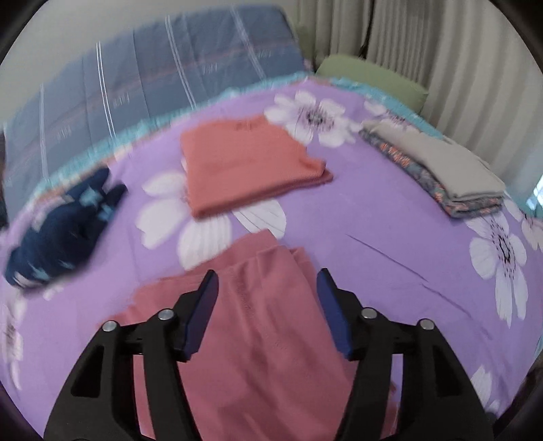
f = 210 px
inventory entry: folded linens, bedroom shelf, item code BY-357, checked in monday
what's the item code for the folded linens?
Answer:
the item code is BY-357.
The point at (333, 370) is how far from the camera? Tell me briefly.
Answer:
Somewhere near 134mm.
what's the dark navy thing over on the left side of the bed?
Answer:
it's a bunched-up piece of dark navy fabric, probably clothing.
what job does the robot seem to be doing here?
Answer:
folding and sorting laundry
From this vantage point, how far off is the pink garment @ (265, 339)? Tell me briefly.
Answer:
About 158mm.
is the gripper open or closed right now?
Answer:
it looks open
